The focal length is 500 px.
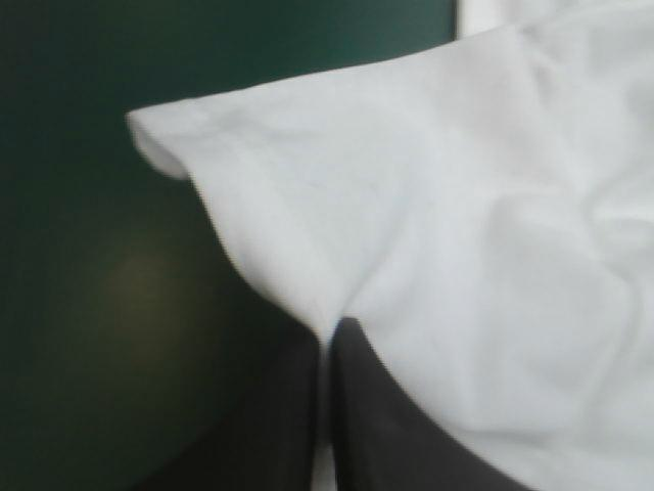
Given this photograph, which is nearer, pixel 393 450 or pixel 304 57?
pixel 393 450

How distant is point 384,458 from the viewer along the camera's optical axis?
0.065 meters

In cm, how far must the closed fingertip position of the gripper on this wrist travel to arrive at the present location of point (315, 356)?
2.3

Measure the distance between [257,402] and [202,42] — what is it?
0.165m

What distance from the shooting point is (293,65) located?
0.203 meters

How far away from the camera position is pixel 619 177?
187 mm

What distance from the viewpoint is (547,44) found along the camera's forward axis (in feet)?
0.638

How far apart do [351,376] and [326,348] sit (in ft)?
0.052

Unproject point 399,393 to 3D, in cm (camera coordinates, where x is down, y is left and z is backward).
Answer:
(2.9, -1.3, -8.5)

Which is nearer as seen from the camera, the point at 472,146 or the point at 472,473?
the point at 472,473

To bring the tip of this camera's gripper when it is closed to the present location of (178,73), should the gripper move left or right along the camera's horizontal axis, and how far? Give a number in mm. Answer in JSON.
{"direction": "left", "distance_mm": 60}

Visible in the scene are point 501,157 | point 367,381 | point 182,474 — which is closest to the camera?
point 182,474

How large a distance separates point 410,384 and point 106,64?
0.168 m

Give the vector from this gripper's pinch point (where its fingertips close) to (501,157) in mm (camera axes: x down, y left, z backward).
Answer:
(-55, -64, -66)

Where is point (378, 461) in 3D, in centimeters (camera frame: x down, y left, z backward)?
(3.0, -0.7, -6.4)

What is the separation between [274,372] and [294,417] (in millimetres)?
15

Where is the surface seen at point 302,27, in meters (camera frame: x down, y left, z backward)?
(-0.077, 0.008, -0.203)

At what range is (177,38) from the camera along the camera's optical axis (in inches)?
8.11

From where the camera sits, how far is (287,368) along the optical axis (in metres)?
0.091

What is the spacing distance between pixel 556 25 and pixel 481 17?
2.9 cm

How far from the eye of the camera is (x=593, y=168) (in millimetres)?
188

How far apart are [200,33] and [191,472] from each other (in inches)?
7.16

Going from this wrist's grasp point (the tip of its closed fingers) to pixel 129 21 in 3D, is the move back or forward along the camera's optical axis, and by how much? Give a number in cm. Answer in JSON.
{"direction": "forward", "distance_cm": 8.7}

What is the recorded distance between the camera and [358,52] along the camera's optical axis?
19.9 cm

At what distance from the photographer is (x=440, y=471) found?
2.44 inches

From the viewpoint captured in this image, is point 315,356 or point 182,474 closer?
point 182,474

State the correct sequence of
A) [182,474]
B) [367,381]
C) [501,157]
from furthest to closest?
[501,157]
[367,381]
[182,474]
